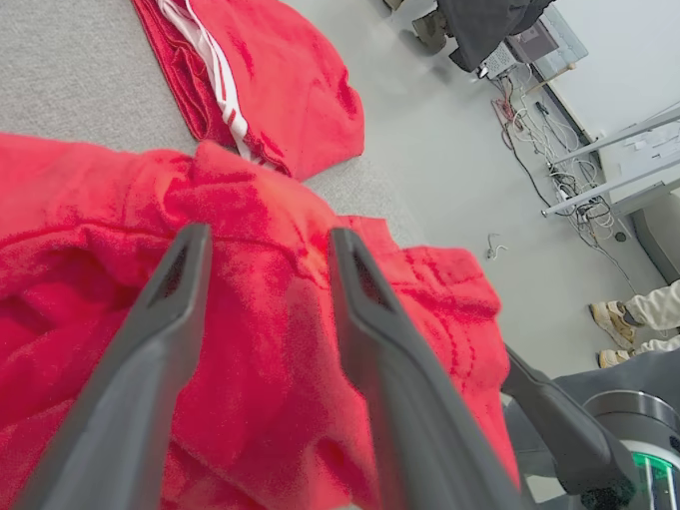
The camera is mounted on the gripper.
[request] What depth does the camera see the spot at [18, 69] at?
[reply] Approximately 20.3 centimetres
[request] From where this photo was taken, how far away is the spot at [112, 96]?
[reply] Approximately 24.6 centimetres
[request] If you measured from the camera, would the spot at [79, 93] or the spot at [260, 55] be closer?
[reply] The spot at [79, 93]
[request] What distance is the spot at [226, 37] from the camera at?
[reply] Approximately 31.0 centimetres
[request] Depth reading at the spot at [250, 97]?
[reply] Approximately 30.7 centimetres
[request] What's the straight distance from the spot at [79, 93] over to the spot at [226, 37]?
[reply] Approximately 11.9 centimetres
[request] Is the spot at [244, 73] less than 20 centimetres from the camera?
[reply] No
